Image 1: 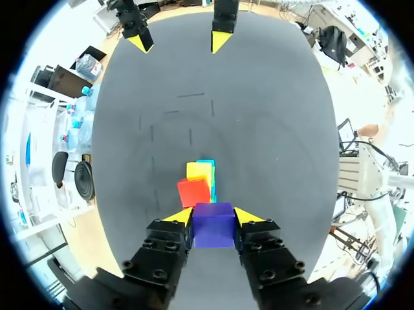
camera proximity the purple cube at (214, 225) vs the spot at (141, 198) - The purple cube at (214, 225).
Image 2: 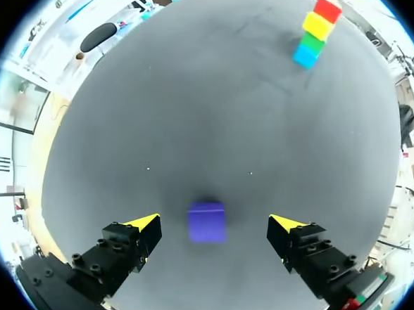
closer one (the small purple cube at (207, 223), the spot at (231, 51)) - The small purple cube at (207, 223).
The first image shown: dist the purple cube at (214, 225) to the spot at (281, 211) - 9.1 in.
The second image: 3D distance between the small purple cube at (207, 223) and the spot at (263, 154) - 3.5 in.
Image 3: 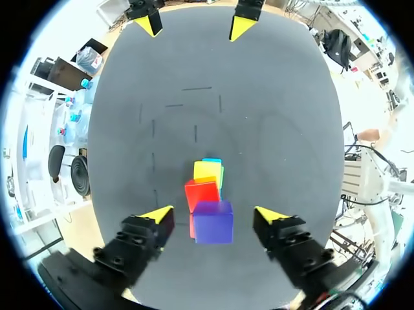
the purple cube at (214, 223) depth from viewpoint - 3.5 in.
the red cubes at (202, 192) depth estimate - 5.0 in.
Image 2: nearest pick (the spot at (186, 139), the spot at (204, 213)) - The spot at (204, 213).
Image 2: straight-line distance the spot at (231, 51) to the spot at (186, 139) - 5.4 in.
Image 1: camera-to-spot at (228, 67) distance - 10.2 in.
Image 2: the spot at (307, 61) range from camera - 5.6 in.
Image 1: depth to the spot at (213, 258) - 10.3 in.
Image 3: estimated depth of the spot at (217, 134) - 9.5 in.
